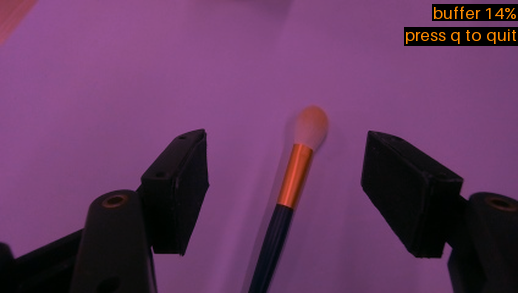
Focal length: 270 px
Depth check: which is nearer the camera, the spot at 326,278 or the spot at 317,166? spot at 326,278
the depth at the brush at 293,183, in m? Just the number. 0.183
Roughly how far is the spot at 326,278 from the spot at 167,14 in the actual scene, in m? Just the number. 0.262
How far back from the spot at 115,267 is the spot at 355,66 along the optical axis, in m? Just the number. 0.184
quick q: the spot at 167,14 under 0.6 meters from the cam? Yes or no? Yes
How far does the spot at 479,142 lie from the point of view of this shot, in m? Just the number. 0.210
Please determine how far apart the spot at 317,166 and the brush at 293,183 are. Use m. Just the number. 0.029
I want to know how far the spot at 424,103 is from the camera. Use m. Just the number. 0.222
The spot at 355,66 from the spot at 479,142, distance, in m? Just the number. 0.116
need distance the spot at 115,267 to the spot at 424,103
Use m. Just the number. 0.248
